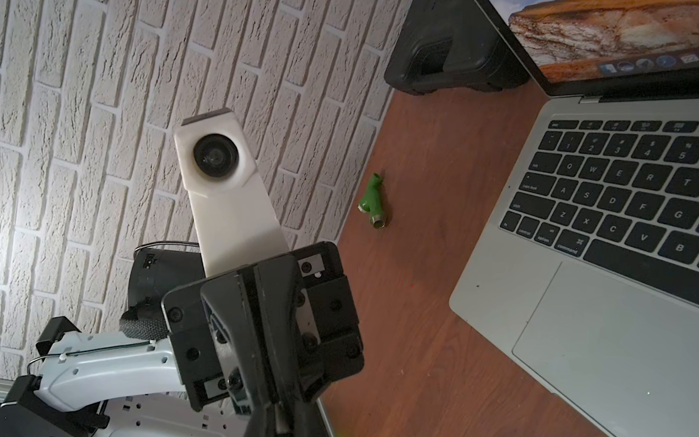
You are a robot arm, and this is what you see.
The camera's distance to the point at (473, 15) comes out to 393 millimetres.
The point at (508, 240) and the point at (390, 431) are 256 millimetres apart.
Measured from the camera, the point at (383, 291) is 515 millimetres away.
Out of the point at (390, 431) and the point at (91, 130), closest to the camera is the point at (390, 431).
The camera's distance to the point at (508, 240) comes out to 352 millimetres.
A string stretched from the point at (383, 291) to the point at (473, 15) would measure 334 millimetres.
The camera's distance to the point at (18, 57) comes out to 482 millimetres.
